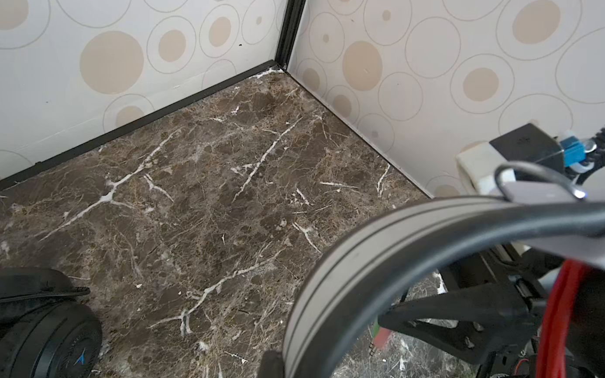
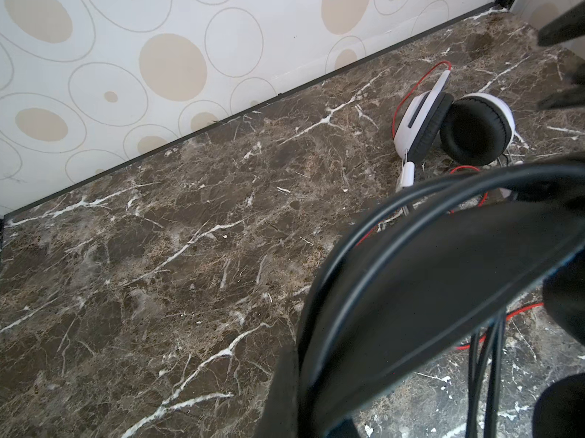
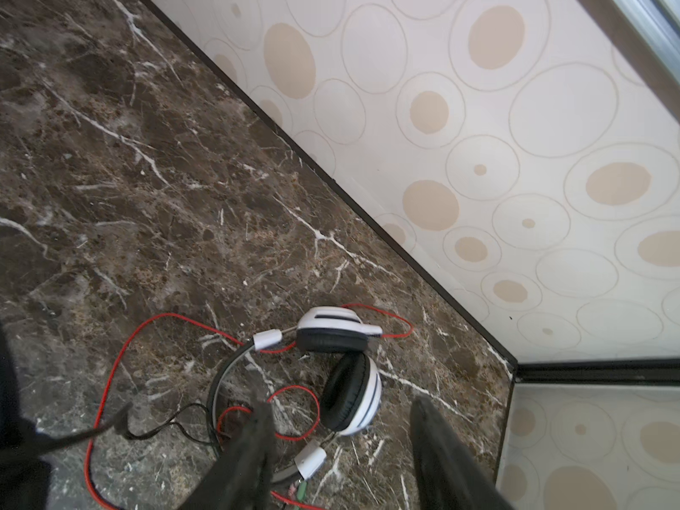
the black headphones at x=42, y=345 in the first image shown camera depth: 26.3cm
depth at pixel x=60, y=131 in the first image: 47.2cm
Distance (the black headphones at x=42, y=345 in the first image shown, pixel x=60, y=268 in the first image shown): 15.4cm
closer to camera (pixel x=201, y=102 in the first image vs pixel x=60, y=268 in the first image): pixel x=60, y=268 in the first image
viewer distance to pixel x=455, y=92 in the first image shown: 60.2cm
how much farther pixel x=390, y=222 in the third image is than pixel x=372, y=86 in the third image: 16.3cm
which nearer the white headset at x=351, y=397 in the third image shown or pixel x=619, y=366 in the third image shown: the white headset at x=351, y=397 in the third image shown
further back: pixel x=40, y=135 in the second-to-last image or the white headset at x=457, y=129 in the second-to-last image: pixel x=40, y=135 in the second-to-last image
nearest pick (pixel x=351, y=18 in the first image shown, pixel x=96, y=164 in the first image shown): pixel x=96, y=164 in the first image shown
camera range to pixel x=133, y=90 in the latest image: 44.7cm
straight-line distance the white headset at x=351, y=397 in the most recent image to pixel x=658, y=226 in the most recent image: 43.2cm
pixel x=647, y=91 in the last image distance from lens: 28.3cm
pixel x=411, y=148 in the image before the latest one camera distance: 34.8cm
